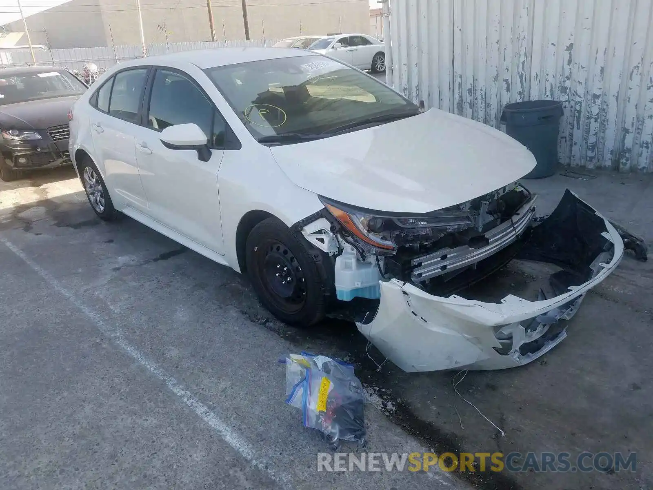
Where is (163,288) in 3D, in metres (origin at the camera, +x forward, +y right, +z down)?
(4.62, -1.36, 0.36)

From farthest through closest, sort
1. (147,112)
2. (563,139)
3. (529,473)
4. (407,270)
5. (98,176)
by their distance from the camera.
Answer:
(563,139) > (98,176) > (147,112) > (407,270) > (529,473)

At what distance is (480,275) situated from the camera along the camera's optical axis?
3588 mm

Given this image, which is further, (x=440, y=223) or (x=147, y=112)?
(x=147, y=112)

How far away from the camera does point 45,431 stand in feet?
9.95

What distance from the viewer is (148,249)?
545cm

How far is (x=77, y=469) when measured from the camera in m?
2.77

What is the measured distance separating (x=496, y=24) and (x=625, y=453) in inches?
226

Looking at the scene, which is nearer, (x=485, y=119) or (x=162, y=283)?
(x=162, y=283)

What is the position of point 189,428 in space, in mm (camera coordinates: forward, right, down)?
(3004, -743, 992)

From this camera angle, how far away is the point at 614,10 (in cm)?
616

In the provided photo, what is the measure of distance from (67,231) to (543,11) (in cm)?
601

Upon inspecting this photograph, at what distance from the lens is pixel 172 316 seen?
416 cm

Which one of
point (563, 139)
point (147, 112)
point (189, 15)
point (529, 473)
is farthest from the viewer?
point (189, 15)

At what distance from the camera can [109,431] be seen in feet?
9.89

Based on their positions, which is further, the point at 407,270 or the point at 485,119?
the point at 485,119

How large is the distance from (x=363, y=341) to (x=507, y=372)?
0.92 m

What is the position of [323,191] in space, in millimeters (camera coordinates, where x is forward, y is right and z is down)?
(3205, -15, -307)

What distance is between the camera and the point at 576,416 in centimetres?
293

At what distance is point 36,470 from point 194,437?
0.77 meters

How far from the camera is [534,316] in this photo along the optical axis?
277 centimetres

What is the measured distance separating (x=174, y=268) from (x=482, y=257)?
9.25 ft

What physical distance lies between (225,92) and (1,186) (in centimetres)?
595
